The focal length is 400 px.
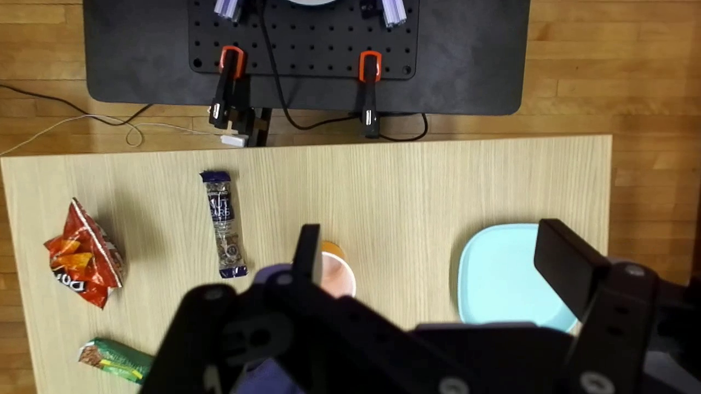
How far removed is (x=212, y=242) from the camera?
2.012 feet

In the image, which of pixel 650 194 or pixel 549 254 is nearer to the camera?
pixel 549 254

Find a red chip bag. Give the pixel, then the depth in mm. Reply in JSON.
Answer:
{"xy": [88, 254], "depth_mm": 540}

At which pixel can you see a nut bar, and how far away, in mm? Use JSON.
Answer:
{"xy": [222, 224], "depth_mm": 584}

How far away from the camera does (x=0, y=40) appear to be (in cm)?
127.3

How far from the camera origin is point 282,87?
1.794 feet

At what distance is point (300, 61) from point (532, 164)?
14.50 inches

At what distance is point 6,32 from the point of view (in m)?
1.270

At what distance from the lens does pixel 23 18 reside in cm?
126.5

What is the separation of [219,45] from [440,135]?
889 millimetres

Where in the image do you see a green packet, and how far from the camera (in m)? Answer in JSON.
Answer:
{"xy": [118, 358], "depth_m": 0.609}

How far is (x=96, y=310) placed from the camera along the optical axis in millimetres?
628

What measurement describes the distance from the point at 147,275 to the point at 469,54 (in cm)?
57.9

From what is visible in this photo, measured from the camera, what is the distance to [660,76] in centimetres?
124.7

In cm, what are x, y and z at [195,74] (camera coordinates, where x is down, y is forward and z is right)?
(-16.1, 54.7, -21.7)

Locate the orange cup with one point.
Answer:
(340, 273)

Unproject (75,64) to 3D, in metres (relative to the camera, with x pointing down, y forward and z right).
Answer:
(-0.411, 1.282, -0.894)

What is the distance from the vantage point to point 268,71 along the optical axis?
21.22 inches

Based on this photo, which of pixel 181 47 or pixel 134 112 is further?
pixel 134 112

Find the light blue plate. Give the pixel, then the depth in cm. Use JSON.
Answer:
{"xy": [499, 273], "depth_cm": 61.6}

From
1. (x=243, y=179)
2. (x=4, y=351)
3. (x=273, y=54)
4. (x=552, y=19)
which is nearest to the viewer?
(x=273, y=54)

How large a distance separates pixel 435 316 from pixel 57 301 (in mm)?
593
